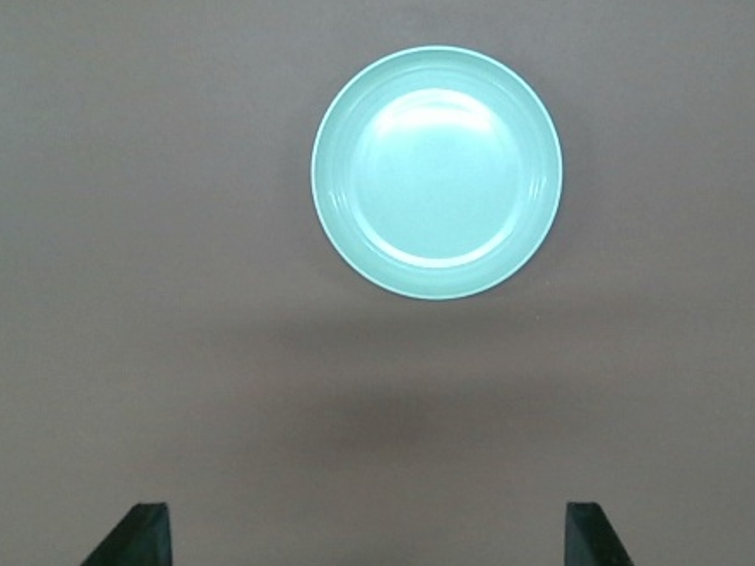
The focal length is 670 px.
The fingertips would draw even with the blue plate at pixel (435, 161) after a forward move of 38.9 centimeters.
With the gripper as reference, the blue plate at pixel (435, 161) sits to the right.
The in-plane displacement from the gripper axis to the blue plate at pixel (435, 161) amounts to 2.8 centimeters right and 11.2 centimeters up.
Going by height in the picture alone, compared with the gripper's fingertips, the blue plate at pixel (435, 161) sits higher.
